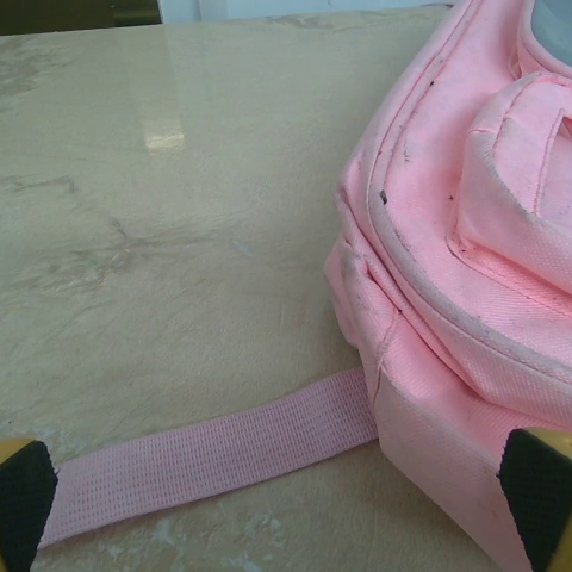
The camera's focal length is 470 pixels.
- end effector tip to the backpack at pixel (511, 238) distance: 3 in
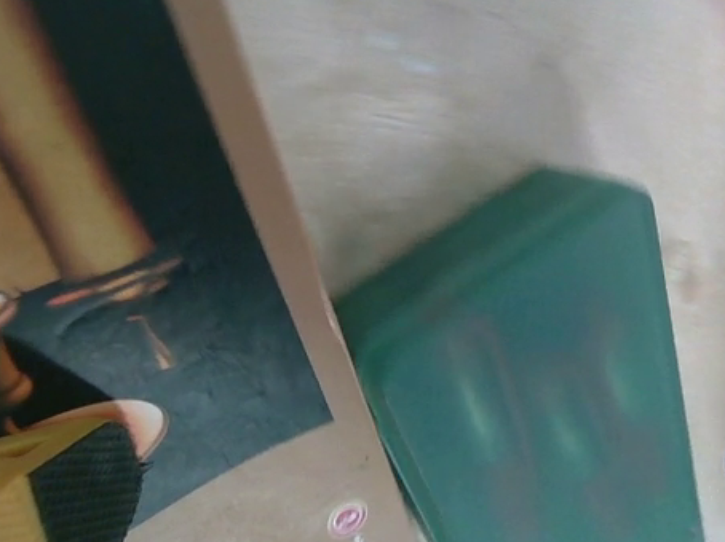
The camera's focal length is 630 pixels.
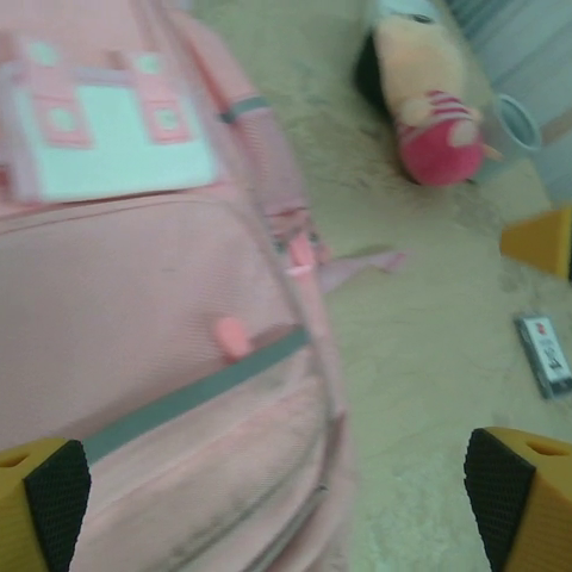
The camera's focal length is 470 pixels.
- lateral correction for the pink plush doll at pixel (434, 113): right
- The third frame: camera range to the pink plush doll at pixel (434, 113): 17 in
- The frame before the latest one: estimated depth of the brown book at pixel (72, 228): 4 in
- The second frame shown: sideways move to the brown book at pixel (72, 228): 2 in left
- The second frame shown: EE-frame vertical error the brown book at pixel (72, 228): 1 in up
